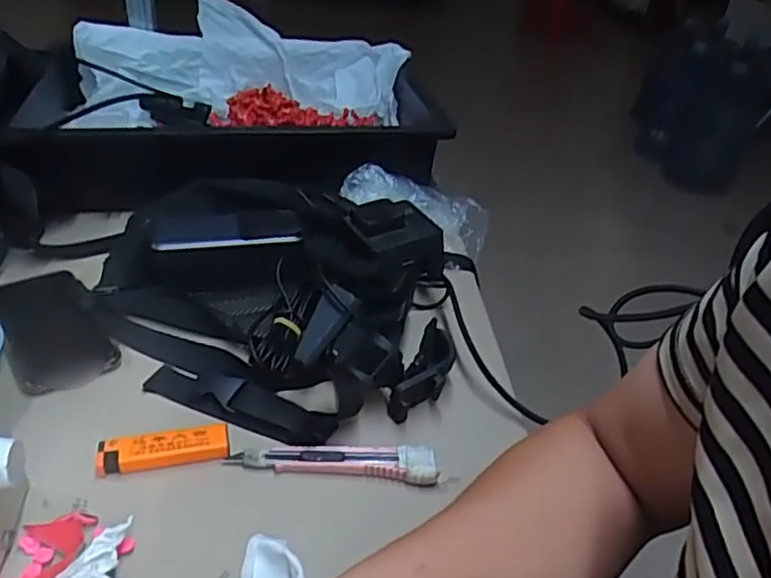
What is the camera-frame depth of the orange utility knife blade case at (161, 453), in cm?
41.9
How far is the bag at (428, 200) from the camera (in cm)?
68.6
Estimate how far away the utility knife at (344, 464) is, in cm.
42.9
